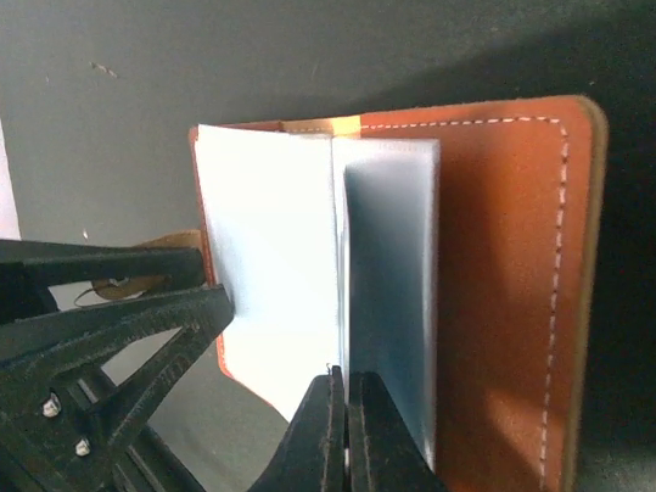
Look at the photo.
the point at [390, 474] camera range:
6.1 centimeters
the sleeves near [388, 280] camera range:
9.6 centimeters
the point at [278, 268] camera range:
14.2 centimeters
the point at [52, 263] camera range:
16.6 centimeters
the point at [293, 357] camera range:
14.7 centimeters
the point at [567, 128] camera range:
6.7 centimeters
